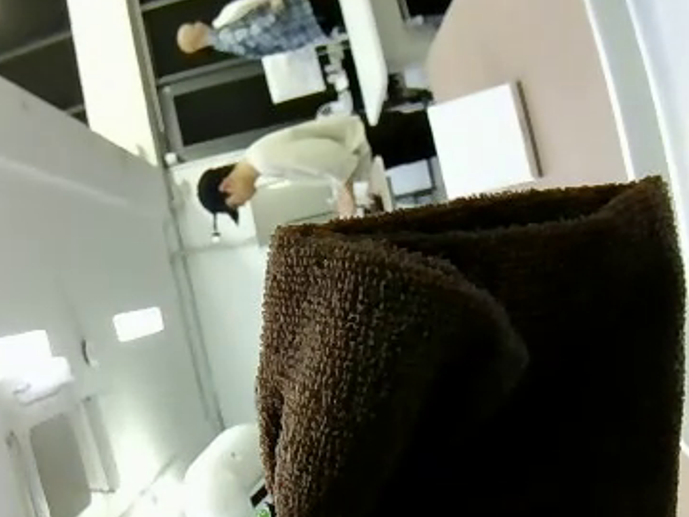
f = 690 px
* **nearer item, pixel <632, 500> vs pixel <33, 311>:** Pixel <632, 500>.
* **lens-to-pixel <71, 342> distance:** 3.58 m.
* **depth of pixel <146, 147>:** 5.54 m.
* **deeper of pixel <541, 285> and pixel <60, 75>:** Pixel <60, 75>.
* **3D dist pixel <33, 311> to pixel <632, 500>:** 3.50 m.
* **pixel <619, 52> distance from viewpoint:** 0.44 m.
